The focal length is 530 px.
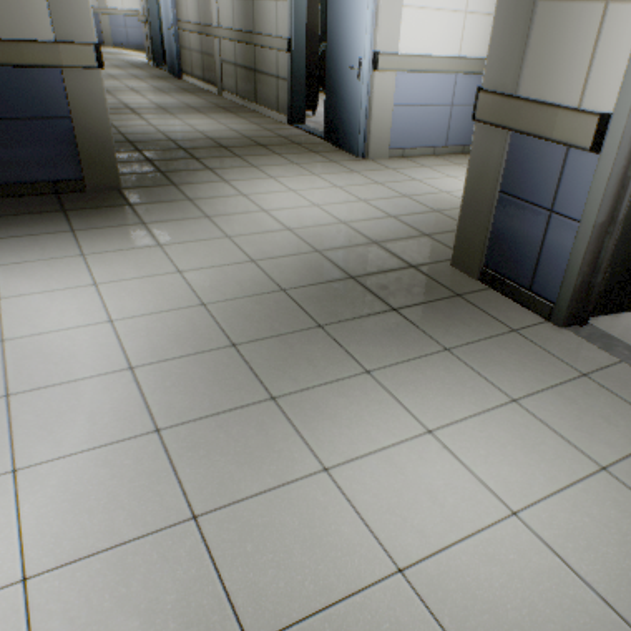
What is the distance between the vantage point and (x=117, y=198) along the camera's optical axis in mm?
4872

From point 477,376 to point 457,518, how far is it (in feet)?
3.10

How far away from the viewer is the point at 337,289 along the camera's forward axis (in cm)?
340

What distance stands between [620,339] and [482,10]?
525cm

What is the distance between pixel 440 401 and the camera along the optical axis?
2.38 metres

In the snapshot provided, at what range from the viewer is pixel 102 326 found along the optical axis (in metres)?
2.91

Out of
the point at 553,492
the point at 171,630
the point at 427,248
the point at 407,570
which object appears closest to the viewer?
the point at 171,630

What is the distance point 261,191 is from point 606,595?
14.7ft

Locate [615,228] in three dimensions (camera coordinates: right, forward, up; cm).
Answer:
(161, 277, 46)

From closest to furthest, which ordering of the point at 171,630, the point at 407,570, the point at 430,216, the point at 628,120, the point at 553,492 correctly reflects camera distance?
the point at 171,630
the point at 407,570
the point at 553,492
the point at 628,120
the point at 430,216

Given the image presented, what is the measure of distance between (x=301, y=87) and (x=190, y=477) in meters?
7.44

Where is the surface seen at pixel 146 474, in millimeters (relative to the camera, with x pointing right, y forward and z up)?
(-609, 1961, -590)

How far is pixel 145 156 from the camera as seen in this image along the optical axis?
6254mm

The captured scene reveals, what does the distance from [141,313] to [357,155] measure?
14.0ft

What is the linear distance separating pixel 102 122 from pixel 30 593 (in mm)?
4179

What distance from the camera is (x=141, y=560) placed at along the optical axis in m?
1.63

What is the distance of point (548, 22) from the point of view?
2824mm

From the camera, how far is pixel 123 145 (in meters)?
6.71

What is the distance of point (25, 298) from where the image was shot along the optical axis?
3166mm

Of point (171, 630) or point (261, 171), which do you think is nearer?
point (171, 630)

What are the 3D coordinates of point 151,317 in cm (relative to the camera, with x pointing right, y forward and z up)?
(-88, 300, -3)

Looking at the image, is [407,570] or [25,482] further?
[25,482]

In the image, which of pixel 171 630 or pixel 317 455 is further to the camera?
pixel 317 455
